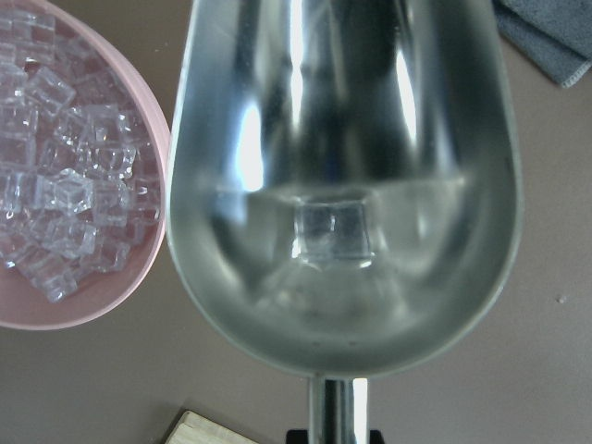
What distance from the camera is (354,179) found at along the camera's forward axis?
0.511 feet

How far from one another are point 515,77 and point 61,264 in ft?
1.09

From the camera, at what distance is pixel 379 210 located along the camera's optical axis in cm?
15.5

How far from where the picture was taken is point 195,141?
0.14 m

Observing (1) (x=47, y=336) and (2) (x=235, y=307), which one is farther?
(1) (x=47, y=336)

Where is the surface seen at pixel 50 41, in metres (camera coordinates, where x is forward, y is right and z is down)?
(0.249, -0.144, -0.105)

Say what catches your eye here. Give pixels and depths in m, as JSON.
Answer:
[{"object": "scoop", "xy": [416, 305], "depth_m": 0.144}, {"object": "ice", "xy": [332, 231], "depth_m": 0.151}]

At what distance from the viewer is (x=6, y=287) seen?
293 millimetres

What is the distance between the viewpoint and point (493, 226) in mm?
166

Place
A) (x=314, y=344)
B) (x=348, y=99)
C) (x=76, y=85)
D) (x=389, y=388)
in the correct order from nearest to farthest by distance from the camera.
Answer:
(x=314, y=344), (x=348, y=99), (x=76, y=85), (x=389, y=388)

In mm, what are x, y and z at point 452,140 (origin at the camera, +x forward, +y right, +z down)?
(161, 59, -30)

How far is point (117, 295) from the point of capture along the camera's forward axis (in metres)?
0.26

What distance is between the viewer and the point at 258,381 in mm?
391

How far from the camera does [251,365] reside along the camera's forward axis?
38.6 centimetres

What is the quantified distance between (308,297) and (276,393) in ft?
0.93

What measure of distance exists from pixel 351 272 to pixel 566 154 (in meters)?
0.24

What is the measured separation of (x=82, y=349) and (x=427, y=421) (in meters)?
0.32

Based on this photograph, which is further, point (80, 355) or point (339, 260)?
point (80, 355)
